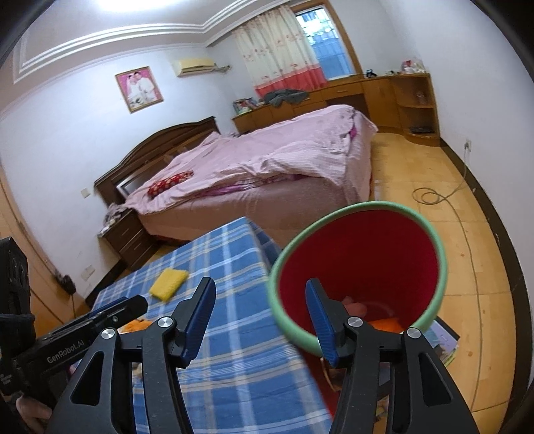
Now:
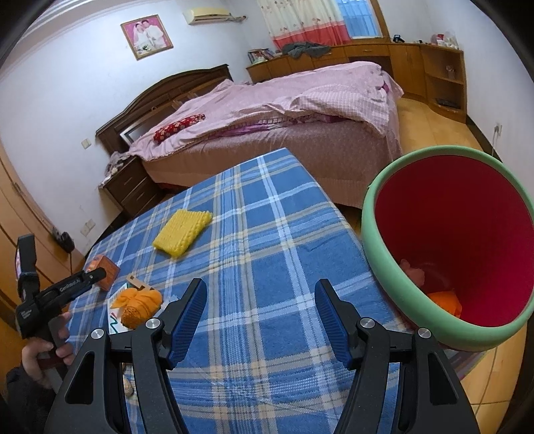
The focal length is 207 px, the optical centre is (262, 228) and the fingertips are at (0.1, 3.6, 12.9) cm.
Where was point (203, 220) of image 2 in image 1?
[182, 276]
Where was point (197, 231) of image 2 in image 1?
[178, 284]
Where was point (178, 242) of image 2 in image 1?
[165, 291]
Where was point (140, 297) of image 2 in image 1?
[141, 325]
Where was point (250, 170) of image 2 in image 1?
[216, 237]
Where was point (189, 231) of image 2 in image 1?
[173, 283]
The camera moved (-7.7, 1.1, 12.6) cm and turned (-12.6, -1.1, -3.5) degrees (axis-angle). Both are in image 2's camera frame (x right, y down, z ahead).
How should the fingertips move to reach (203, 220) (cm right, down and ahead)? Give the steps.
In image 1: (182, 276)
Lens distortion: too large to triangulate
Depth by eye ≈ 27.9 cm
Right of the camera ≈ -8.2 cm
Down from the camera ≈ -1.2 cm
From the fingertips = (right, down, depth) − fingertips = (-8.2, -1.2, 27.9) − (0.1, 3.6, 12.9) = (-8.3, -4.8, 15.0) cm
Between the fingers? no
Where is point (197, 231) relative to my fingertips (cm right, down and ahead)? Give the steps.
In image 1: (178, 284)
Lens distortion: too large to triangulate
Depth by eye ≈ 27.0 cm
Right of the camera ≈ -8.7 cm
Down from the camera ≈ 0.5 cm
From the fingertips = (right, down, depth) − fingertips = (-8.7, 0.5, 27.0) − (0.1, 3.6, 12.9) = (-8.8, -3.1, 14.1) cm
Between the fingers? no
